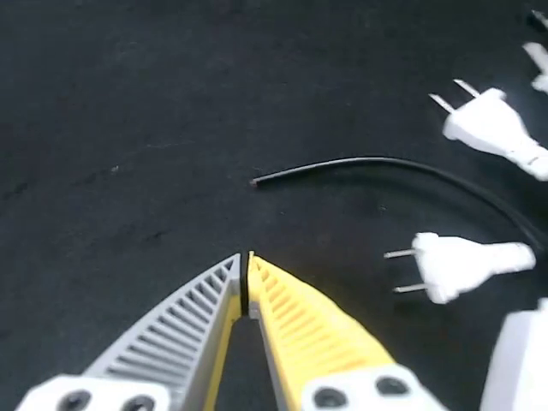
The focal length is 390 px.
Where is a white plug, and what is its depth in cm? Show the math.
Pixel: (485, 123)
Endpoints: (482, 151), (505, 101)
Size in pixels = sqrt((505 - 482)**2 + (151 - 101)**2) = 55 px
Real size ~ 2.0 cm
Distance from the camera = focal length * real size / size in pixels = 390 * 2.0 / 55 = 14.2 cm
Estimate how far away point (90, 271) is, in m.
0.158
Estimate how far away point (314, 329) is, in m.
0.096
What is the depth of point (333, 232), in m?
0.154
